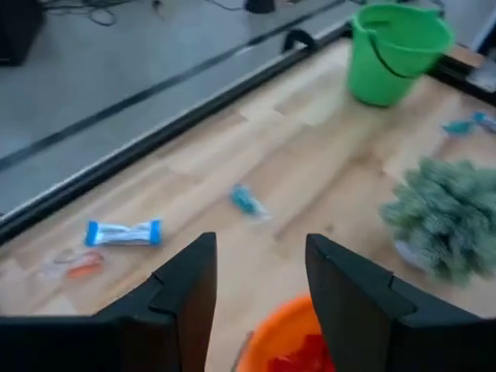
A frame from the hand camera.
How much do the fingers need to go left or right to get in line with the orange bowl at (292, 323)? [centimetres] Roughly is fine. right by 4 centimetres
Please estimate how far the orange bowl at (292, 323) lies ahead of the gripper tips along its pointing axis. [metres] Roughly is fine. 0.12 metres
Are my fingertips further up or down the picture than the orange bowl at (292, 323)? up
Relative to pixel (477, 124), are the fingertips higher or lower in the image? lower
